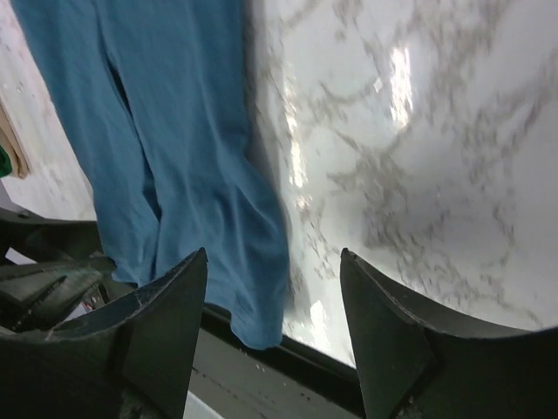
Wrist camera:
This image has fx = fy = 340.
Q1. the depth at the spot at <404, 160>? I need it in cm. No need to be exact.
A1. 12 cm

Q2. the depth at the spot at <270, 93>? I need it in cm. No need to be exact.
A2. 15 cm

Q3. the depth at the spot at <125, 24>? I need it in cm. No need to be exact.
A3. 18 cm

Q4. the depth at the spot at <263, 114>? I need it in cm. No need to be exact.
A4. 16 cm

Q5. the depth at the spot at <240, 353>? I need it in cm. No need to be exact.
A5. 27 cm

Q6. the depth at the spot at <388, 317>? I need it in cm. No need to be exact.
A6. 8 cm

